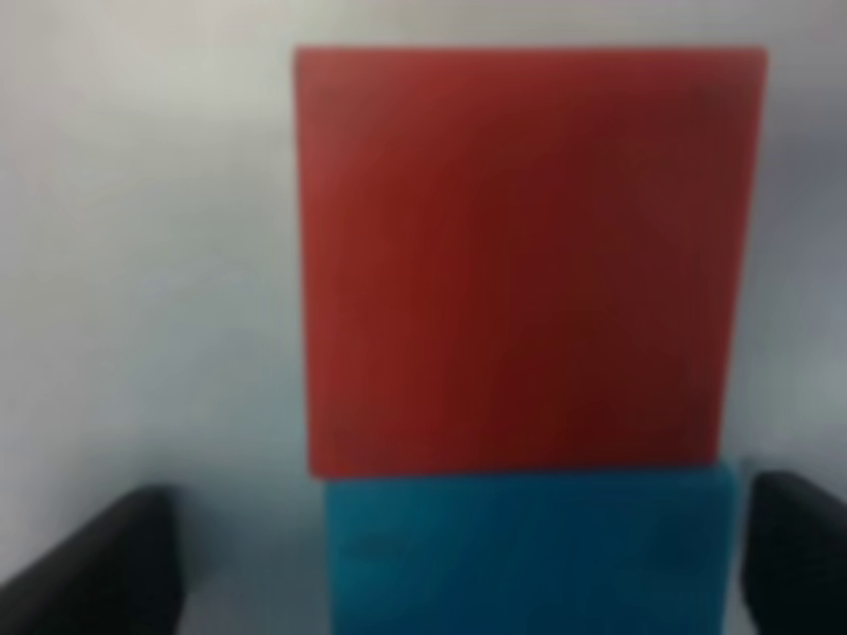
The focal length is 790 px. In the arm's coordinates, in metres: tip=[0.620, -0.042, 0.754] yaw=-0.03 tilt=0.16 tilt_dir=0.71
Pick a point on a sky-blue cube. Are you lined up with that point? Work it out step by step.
Sky-blue cube: at (530, 556)
Going straight down, the gripper lands at: (451, 527)
Error right in the picture ≈ 0.010 m
Error up in the picture ≈ 0.000 m
Picture right, in the arm's axes = (cos(yaw), sin(yaw)) = (cos(-0.03), sin(-0.03)) = (1.000, -0.030)
Picture up, in the arm's axes = (-sin(yaw), cos(yaw)) = (0.030, 1.000)
Move = error right × picture right + error up × picture up = 0.010 × (1.000, -0.030) + 0.000 × (0.030, 1.000) = (0.010, 0.000) m
New position = tip + move = (0.620, -0.042) + (0.010, 0.000) = (0.630, -0.042) m
Length of the move = √(0.010² + 0.000²) = 0.010 m
Lined up (within 0.02 m)? 0.010 < 0.02, so yes
